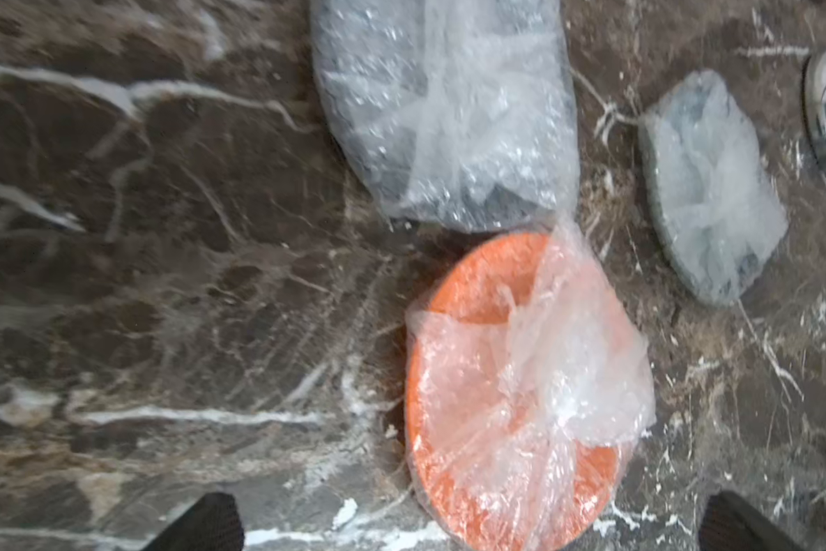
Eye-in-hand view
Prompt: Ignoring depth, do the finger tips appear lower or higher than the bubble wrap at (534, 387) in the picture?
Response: lower

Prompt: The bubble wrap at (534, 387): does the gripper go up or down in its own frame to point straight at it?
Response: down

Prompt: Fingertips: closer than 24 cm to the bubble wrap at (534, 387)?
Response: yes

